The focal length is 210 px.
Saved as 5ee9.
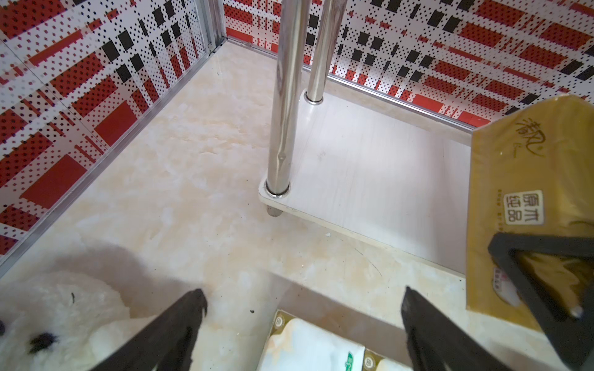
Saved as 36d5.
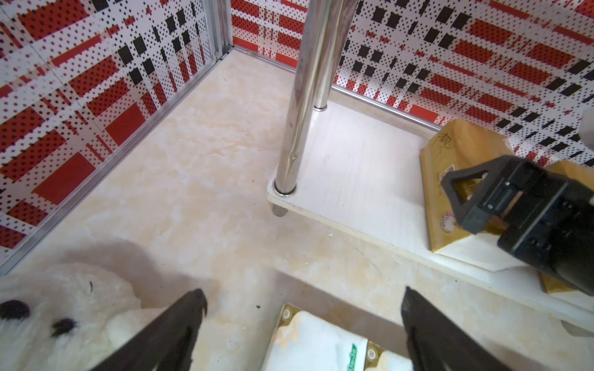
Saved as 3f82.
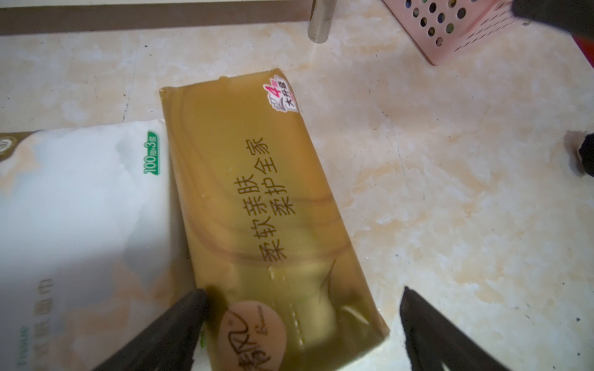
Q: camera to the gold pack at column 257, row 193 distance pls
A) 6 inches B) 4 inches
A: B
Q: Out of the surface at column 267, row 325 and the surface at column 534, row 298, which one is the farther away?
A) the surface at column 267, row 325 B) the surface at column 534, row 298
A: B
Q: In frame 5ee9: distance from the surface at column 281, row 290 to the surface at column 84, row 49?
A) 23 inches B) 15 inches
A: B
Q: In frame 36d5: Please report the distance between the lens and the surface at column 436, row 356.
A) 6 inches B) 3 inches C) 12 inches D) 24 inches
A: B
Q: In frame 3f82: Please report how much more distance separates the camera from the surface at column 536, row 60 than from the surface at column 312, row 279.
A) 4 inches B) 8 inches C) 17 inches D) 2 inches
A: B
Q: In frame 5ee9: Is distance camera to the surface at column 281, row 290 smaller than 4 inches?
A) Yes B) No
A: B
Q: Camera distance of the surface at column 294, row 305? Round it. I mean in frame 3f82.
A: 3 inches
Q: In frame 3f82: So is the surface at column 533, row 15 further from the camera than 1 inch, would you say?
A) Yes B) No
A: A
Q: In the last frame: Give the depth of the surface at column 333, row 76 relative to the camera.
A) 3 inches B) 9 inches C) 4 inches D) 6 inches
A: B
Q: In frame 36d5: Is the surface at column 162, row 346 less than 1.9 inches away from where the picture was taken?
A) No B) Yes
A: A
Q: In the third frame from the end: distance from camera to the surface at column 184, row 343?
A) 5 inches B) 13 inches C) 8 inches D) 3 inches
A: D
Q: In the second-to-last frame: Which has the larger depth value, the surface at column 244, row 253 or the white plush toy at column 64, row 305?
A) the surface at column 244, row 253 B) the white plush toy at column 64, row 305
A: A
